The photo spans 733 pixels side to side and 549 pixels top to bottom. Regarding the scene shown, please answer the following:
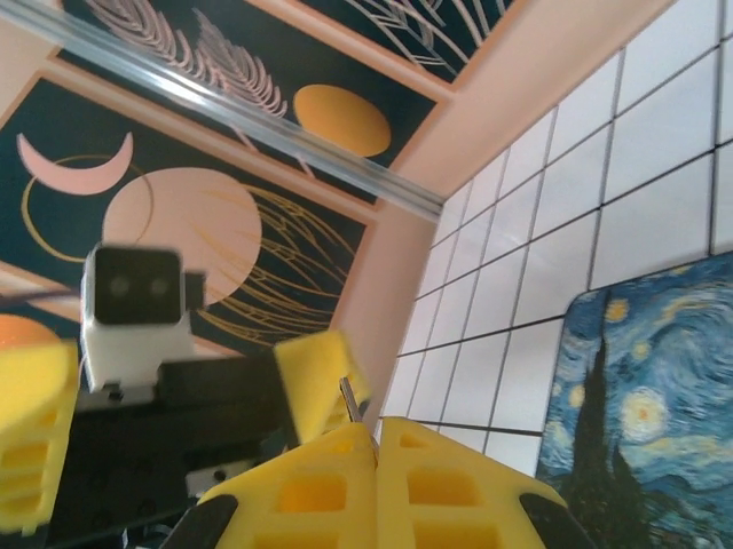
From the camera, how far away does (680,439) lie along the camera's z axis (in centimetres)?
16.8

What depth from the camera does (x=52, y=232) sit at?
2.303ft

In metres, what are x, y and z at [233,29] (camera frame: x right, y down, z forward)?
(-0.197, -0.370, 0.663)

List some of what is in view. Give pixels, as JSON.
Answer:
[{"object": "key", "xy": [348, 396]}]

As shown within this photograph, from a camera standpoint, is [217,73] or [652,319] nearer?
[652,319]

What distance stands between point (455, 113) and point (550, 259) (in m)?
0.336

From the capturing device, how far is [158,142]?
78.0 centimetres

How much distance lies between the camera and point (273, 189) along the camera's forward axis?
0.825 meters

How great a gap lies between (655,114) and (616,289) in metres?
0.231

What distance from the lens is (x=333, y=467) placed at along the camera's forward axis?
71 mm

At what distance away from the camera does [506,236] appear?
541 mm

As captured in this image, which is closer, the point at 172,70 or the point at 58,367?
the point at 58,367

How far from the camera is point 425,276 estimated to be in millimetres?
768

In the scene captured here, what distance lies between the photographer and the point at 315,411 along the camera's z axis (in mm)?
201

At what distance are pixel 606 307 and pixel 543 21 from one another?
0.415 metres

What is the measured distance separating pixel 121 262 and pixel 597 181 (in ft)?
1.284

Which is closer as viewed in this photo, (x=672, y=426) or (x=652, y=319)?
(x=672, y=426)

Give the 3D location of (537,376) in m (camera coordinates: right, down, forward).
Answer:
(0.145, 0.083, 0.381)
